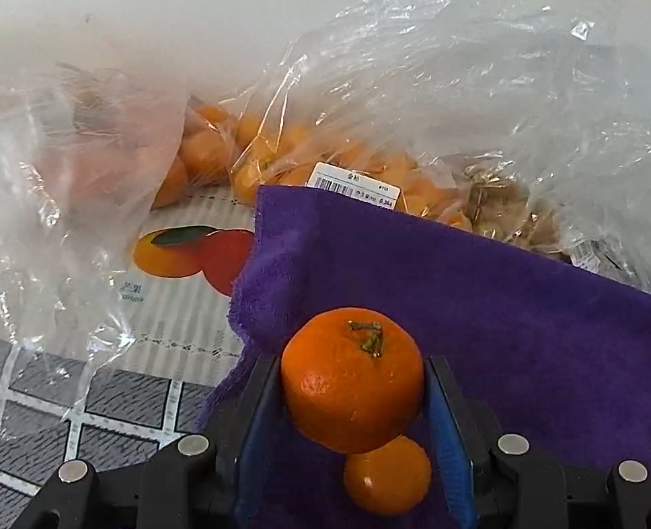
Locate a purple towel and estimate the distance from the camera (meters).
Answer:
[527,353], 0.220 meters

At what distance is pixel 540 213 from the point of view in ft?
0.857

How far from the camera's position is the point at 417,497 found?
13.7 cm

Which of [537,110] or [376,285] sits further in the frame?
[537,110]

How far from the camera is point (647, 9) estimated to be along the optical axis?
0.737 feet

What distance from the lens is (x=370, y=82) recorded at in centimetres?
26.0

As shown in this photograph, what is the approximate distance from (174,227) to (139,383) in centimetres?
11.3

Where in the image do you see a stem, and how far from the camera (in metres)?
(370, 341), 0.106 metres

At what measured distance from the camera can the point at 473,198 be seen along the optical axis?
28.2 cm

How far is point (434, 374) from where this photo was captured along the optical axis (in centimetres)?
10.5

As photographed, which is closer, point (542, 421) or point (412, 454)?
point (412, 454)

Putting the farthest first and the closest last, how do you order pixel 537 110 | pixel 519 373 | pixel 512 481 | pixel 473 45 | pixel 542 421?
pixel 537 110, pixel 473 45, pixel 519 373, pixel 542 421, pixel 512 481

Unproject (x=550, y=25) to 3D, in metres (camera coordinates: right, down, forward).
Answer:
(0.123, -0.133, 0.177)

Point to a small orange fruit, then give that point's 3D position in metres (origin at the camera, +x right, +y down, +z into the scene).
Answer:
[387,475], at (0.022, 0.078, 0.138)

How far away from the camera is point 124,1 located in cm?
25.5

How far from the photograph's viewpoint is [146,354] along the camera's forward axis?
0.183 m

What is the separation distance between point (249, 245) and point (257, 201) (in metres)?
0.035

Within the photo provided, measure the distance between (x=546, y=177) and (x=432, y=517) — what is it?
9.71 inches

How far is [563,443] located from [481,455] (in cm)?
15.5

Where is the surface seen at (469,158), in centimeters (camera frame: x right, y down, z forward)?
(10.6, -7.9, 28.7)
